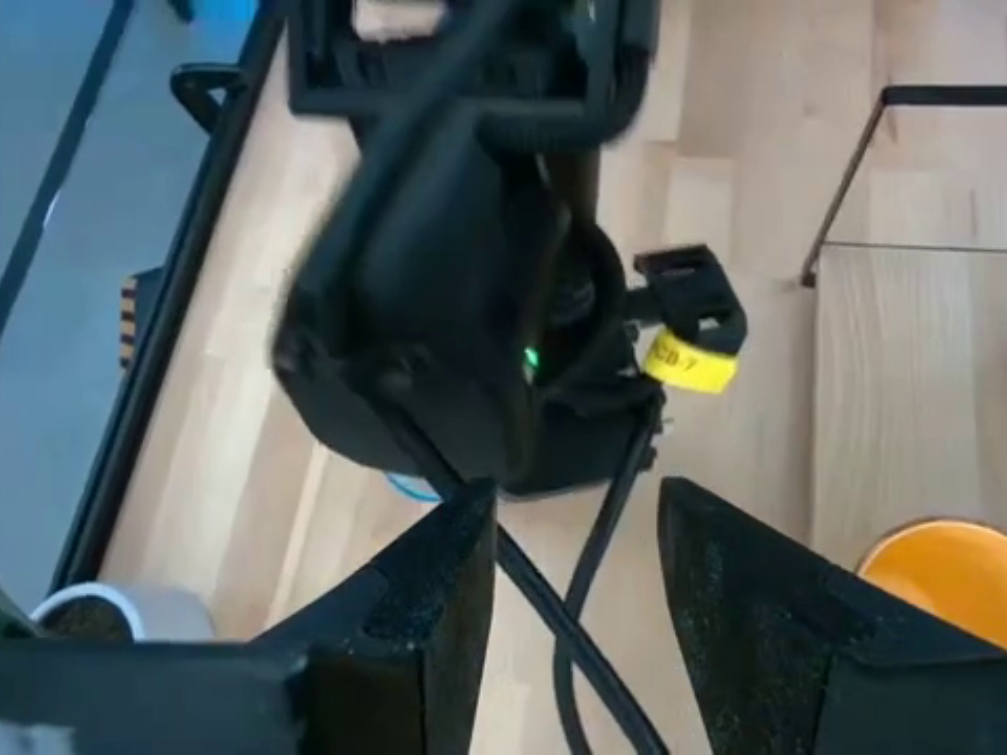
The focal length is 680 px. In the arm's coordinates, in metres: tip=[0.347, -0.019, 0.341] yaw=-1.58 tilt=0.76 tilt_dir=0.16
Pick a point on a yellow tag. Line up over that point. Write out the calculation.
Yellow tag: at (691, 361)
Spot straight below the gripper: (617, 628)
Gap right in the picture ≈ 0.039 m
Gap up in the picture ≈ 0.094 m
Picture right, in the arm's axes = (cos(yaw), sin(yaw)) = (cos(-1.58), sin(-1.58)) = (-0.009, -1.000)
Picture up, in the arm's axes = (-sin(yaw), cos(yaw)) = (1.000, -0.009)
Move = gap right · picture right + gap up · picture up = 0.039 · (-0.009, -1.000) + 0.094 · (1.000, -0.009) = (0.094, -0.040) m
Target = tip + move = (0.347, -0.019) + (0.094, -0.040) = (0.441, -0.059) m
Length of the move = √(0.094² + (-0.040)²) = 0.102 m
Already lined up (within 0.02 m)? 0.102 ≥ 0.02, so no
